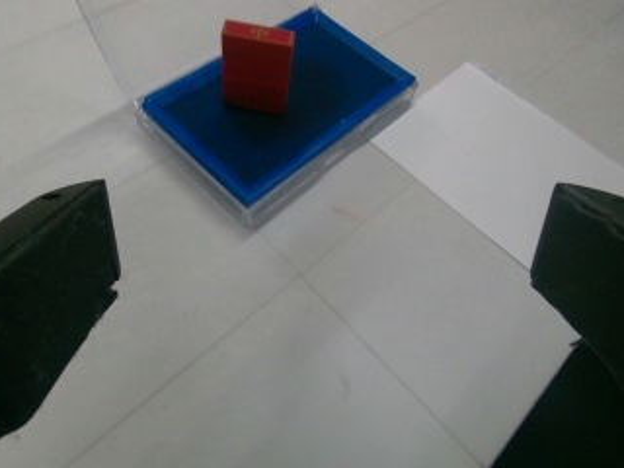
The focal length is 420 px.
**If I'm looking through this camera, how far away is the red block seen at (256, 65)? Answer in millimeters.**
198 millimeters.

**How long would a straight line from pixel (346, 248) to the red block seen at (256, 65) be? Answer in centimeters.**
9.7 centimeters.

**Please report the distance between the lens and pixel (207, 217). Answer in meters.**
0.203 meters.

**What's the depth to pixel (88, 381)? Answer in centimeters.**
15.9 centimeters.

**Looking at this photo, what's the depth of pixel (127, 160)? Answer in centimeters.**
21.2 centimeters.

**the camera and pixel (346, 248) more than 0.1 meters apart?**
Yes.

